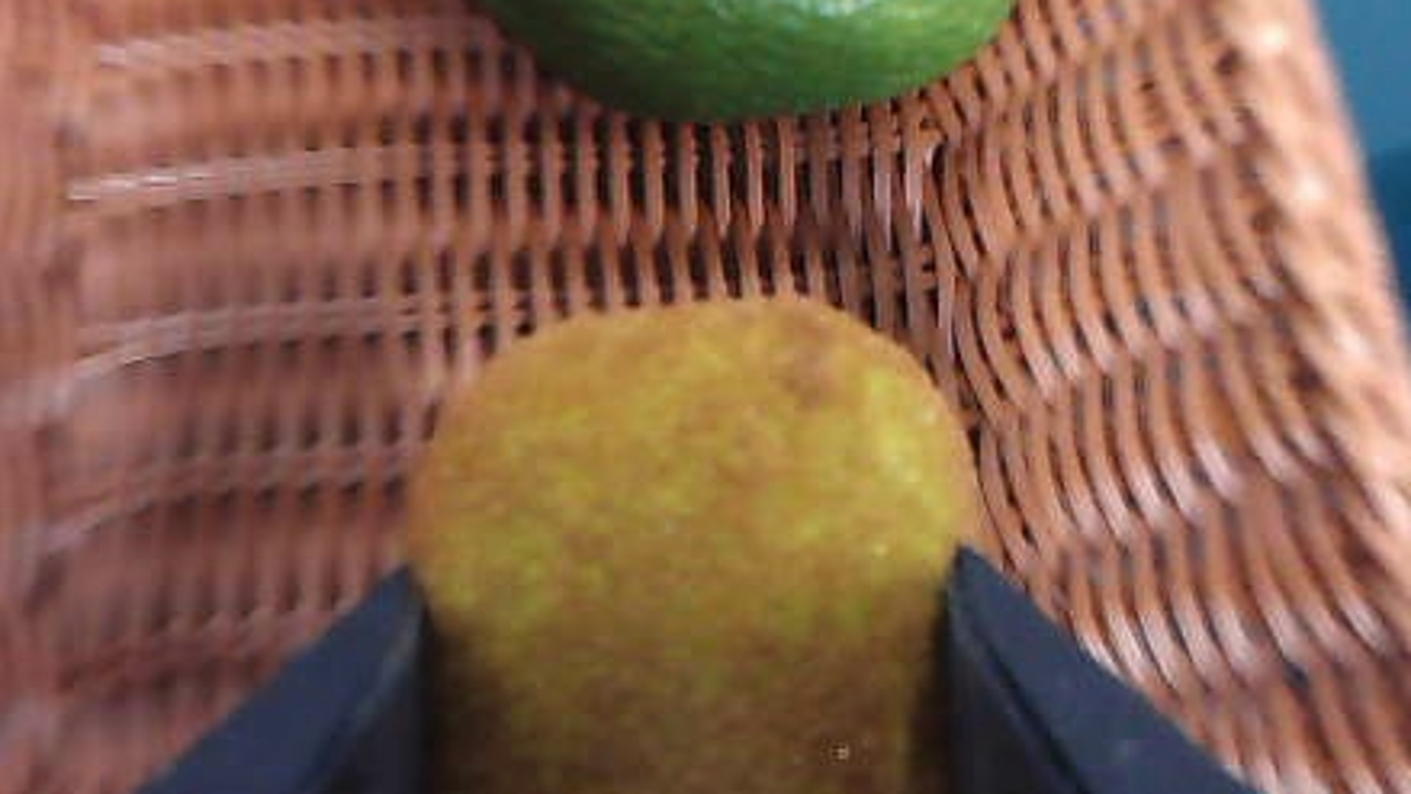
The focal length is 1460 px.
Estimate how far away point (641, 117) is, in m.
0.208
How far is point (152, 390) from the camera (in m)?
0.197
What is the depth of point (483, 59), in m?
0.221
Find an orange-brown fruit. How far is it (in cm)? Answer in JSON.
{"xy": [689, 515], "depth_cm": 10.5}
